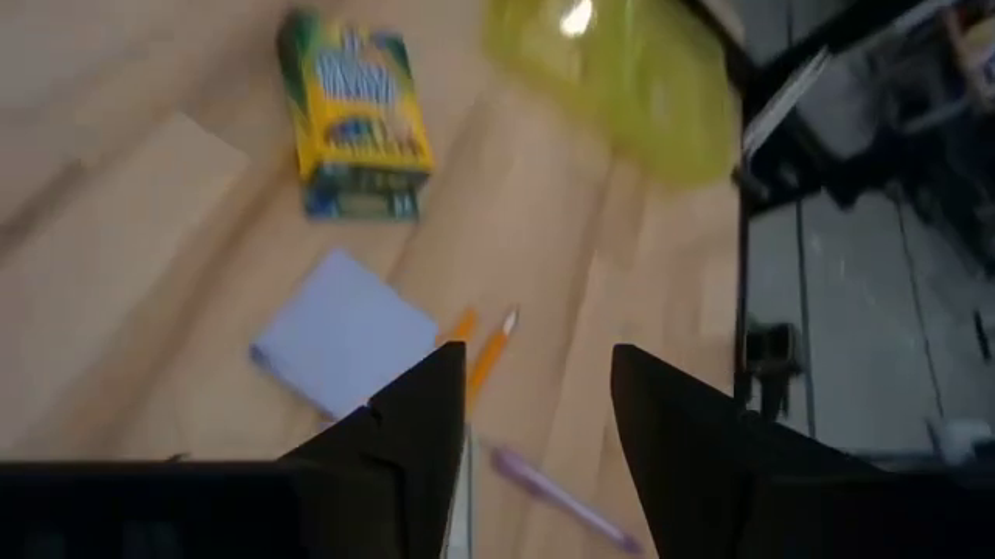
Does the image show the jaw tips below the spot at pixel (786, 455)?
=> no
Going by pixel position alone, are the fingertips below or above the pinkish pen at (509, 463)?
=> above
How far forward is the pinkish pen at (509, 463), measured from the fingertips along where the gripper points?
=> 5.9 in
